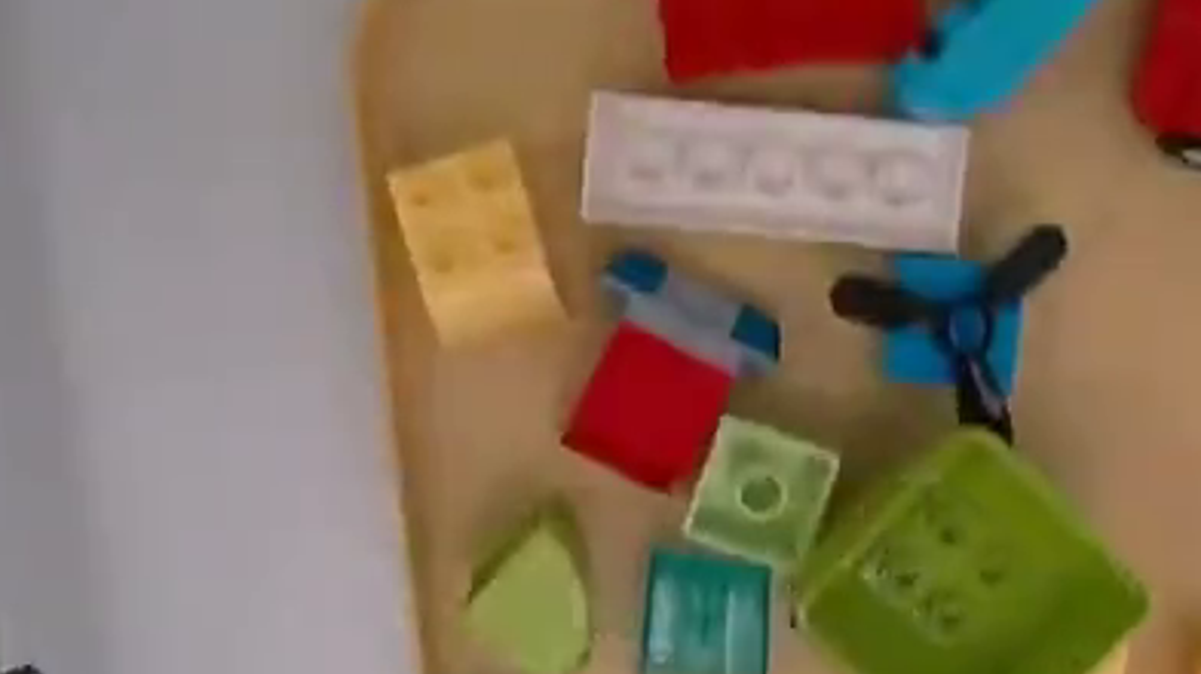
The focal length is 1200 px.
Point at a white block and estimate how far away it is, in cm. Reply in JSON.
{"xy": [669, 163], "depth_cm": 30.7}
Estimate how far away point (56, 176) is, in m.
0.315
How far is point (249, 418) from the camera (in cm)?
32.2
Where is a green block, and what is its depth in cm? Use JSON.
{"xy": [963, 592], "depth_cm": 30.4}
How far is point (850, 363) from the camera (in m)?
0.323
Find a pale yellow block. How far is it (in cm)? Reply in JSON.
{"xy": [467, 215], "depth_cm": 29.9}
